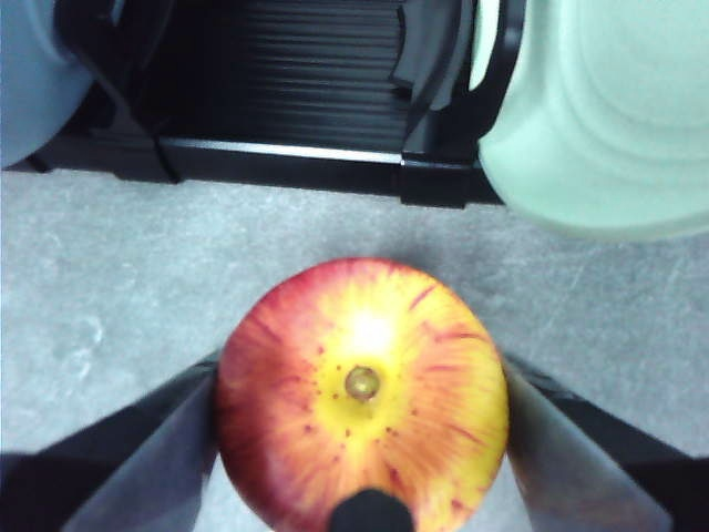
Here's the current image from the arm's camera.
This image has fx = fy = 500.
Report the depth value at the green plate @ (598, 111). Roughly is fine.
From the lens, the green plate @ (598, 111) is about 12 centimetres away.

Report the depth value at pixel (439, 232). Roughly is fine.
From the lens, pixel (439, 232) is about 18 centimetres away.

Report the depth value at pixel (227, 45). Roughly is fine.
From the lens, pixel (227, 45) is about 20 centimetres away.

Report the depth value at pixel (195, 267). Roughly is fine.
From the lens, pixel (195, 267) is about 18 centimetres away.

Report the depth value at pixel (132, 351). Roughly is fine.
From the lens, pixel (132, 351) is about 18 centimetres away.

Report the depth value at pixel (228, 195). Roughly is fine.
From the lens, pixel (228, 195) is about 19 centimetres away.

